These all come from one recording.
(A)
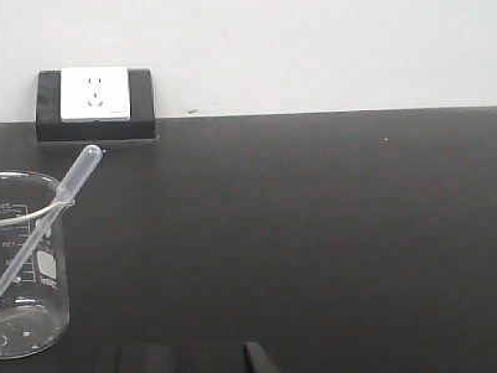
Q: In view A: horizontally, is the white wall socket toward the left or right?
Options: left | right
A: left
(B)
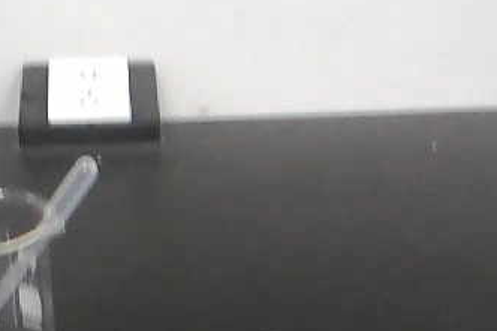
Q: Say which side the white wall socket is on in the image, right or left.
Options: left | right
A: left
